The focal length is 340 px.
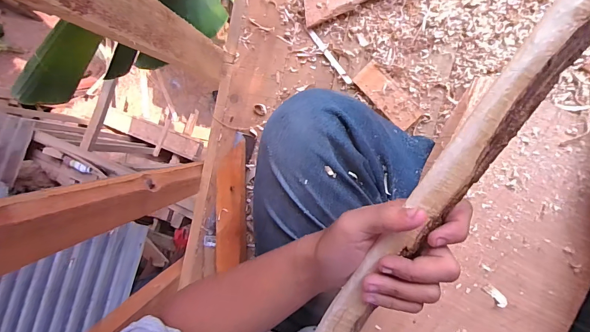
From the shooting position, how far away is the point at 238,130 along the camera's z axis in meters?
0.593

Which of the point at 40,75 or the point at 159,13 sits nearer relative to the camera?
the point at 159,13

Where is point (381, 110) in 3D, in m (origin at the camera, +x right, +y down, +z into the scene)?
(0.140, -0.090, 0.551)

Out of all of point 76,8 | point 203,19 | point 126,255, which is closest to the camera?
point 76,8

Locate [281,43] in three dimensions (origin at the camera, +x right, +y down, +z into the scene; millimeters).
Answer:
(-22, -205, 566)

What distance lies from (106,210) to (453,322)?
37.6 cm

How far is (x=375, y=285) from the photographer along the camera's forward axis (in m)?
0.248

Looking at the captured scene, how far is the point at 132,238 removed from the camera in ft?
4.874

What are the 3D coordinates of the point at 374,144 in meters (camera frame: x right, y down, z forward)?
(0.079, -0.022, 0.340)

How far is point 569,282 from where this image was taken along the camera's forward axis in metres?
0.362

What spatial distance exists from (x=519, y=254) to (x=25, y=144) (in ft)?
6.686

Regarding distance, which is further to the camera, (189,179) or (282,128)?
(189,179)

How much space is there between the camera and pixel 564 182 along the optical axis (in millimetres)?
355

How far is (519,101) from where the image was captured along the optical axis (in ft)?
0.619

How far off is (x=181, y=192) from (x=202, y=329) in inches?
10.07

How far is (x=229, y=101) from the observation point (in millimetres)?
585

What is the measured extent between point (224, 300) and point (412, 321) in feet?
0.634

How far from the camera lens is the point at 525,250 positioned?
1.175 ft

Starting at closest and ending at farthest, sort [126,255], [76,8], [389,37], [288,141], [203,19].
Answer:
[76,8]
[288,141]
[389,37]
[203,19]
[126,255]

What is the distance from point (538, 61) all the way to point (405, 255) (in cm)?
14.2

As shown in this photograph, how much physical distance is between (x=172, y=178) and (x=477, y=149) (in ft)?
1.356

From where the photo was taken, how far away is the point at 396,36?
1.791 ft

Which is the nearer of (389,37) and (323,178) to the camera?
(323,178)
